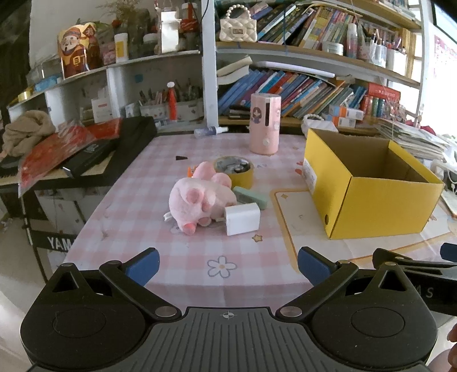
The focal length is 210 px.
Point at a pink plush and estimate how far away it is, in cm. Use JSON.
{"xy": [197, 202], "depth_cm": 30.5}
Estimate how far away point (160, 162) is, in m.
0.551
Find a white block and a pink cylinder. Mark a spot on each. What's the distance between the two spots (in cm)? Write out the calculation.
White block: pixel (243, 219), depth ≈ 31.7 cm
Pink cylinder: pixel (265, 124), depth ≈ 52.9 cm
Offset across the image ≈ 23.5 cm
Depth offset = 52.9 - 31.7 = 21.2 cm
Straight-line distance = √(offset across the image² + depth offset²) = √(23.5² + 21.2²) = 31.6 cm
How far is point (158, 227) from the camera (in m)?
0.347
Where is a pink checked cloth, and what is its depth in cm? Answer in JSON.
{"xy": [137, 229], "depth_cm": 34.1}
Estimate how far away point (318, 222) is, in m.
0.353
